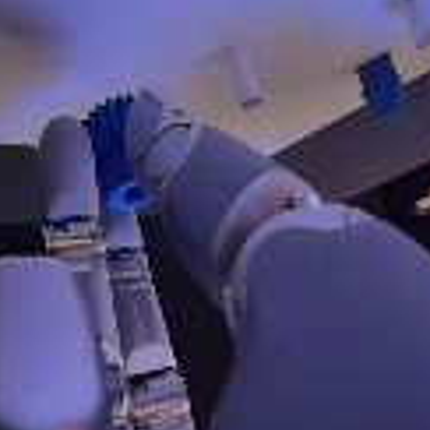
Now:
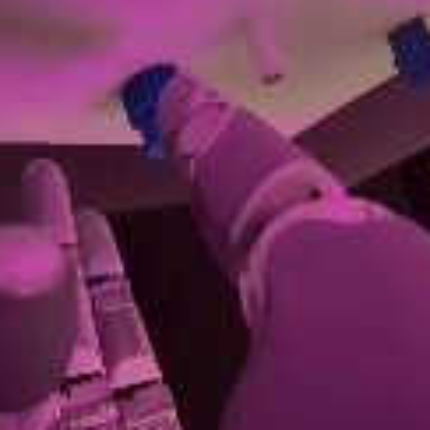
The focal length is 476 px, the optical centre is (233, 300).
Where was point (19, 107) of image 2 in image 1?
[26, 112]
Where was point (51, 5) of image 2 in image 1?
[64, 27]
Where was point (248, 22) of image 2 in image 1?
[231, 52]
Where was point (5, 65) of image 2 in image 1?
[19, 74]
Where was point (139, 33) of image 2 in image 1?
[136, 56]
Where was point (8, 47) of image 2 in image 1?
[25, 59]
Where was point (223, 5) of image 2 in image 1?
[210, 36]
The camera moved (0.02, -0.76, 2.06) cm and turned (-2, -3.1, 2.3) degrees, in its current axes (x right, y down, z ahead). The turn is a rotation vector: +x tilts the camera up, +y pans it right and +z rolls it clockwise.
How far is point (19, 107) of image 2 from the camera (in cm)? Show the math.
In image 1: (26, 112)
Lens distortion: too large to triangulate
Estimated depth ≈ 13.9 cm
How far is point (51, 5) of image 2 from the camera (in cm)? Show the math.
In image 1: (64, 27)
Lens distortion: too large to triangulate
Estimated depth ≈ 10.3 cm
